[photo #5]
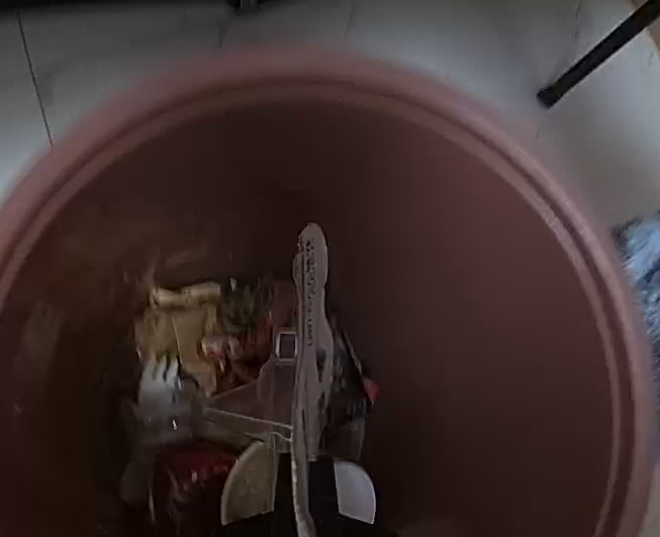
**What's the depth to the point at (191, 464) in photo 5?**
357 millimeters

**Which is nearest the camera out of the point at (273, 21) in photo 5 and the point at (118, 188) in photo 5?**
the point at (118, 188) in photo 5

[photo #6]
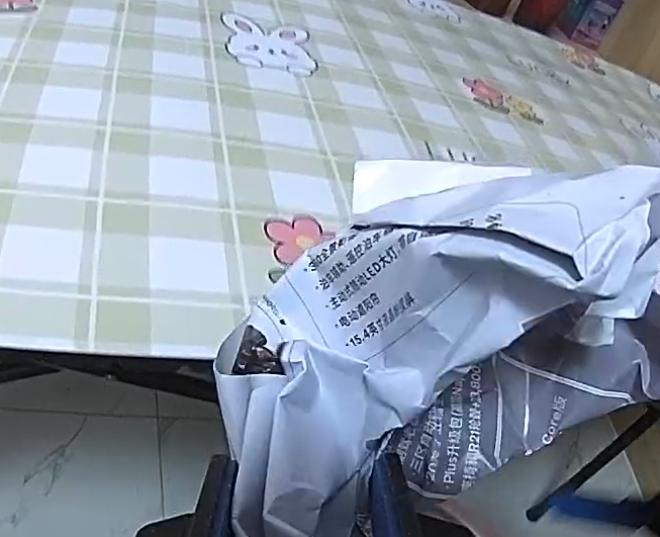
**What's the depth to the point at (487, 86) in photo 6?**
554 millimeters

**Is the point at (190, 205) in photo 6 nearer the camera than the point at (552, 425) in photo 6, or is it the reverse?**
the point at (552, 425) in photo 6

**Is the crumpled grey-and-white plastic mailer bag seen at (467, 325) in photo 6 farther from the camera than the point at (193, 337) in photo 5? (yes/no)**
no

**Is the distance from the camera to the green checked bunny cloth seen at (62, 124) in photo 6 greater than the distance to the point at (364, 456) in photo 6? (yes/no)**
yes

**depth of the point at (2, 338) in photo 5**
180 millimeters

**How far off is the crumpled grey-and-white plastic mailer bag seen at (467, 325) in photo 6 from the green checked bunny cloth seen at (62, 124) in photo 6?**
264 millimeters

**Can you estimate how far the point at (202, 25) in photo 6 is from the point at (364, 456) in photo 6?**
405 millimeters

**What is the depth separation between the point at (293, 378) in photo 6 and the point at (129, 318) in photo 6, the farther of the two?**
109 millimeters

